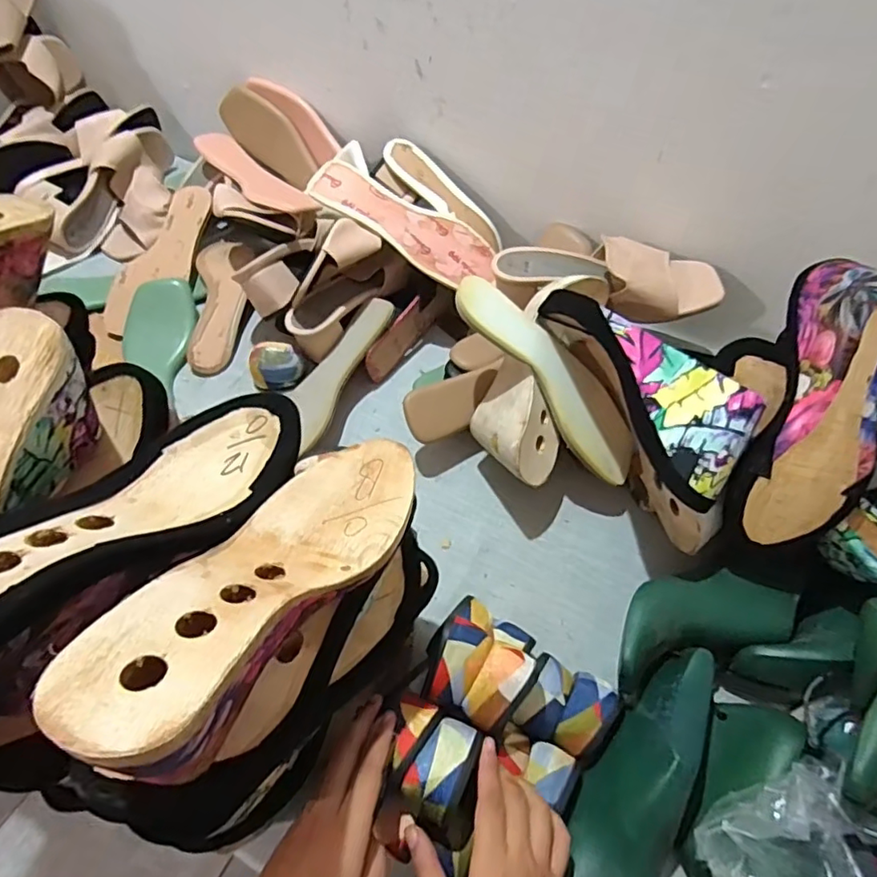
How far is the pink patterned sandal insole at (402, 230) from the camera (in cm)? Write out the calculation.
Edge pixels: (322, 167), (491, 279)
Actual size: about 23.5 cm
Size in pixels = sqrt((491 - 322)^2 + (279 - 167)^2) = 203 px
Focal length: about 580 px
Distance = focal length * actual size / size in pixels = 580 * 23.5 / 203 = 67.1 cm
